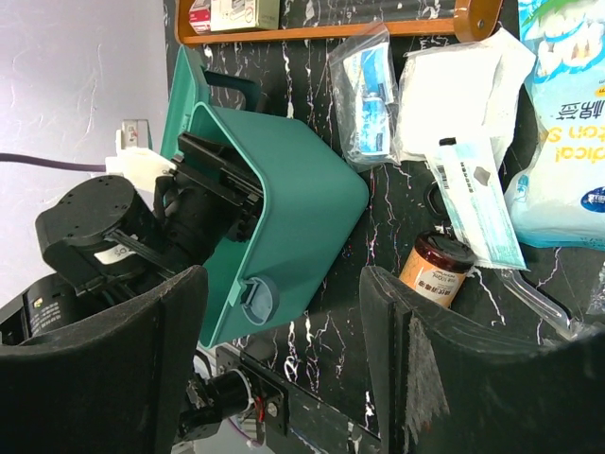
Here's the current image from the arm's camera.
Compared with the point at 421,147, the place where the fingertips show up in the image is lower.
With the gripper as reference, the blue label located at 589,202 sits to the right.
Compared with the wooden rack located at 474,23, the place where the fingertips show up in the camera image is lower.
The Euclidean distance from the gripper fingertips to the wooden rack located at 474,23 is 21.4 cm.
